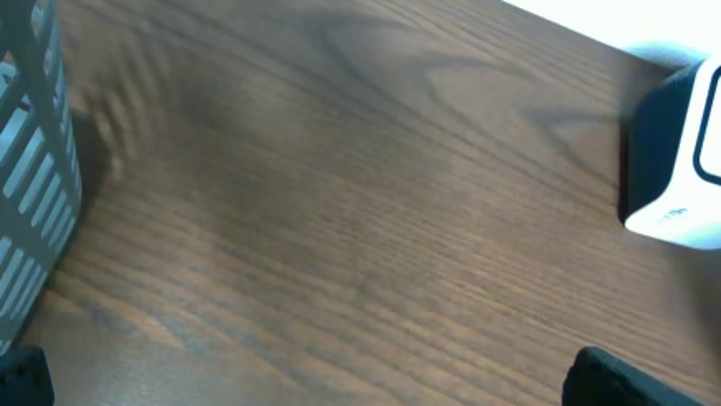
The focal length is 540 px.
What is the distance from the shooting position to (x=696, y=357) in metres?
0.425

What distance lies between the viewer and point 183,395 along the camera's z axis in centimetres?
31.4

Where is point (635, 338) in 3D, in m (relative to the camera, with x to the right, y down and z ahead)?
(0.199, 0.099, 0.415)

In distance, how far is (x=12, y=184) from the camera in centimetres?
19.9

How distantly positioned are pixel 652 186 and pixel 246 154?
296 millimetres

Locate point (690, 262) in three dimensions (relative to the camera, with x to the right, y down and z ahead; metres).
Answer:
(0.258, 0.047, 0.451)

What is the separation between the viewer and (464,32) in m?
0.457

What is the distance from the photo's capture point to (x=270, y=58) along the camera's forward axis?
398mm

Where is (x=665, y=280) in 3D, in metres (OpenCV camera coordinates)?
(0.233, 0.059, 0.438)

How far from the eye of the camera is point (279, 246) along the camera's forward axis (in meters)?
0.358

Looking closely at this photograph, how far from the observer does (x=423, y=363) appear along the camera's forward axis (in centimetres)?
36.3

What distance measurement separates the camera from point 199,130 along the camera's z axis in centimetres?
36.6

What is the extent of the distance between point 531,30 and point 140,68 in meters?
0.328

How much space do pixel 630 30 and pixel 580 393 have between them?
1.528 ft

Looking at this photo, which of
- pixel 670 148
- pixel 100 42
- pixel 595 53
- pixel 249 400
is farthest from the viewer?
pixel 595 53

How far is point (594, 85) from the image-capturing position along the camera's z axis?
18.88 inches

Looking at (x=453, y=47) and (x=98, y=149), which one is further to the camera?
(x=453, y=47)

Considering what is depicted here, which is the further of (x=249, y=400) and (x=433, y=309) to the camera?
(x=433, y=309)

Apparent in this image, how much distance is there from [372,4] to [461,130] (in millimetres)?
127

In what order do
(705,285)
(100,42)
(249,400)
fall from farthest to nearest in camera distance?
(705,285) → (100,42) → (249,400)

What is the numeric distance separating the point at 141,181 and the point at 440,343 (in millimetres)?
227

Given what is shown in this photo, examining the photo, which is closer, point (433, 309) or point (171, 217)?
point (171, 217)

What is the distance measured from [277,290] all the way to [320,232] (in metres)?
0.050
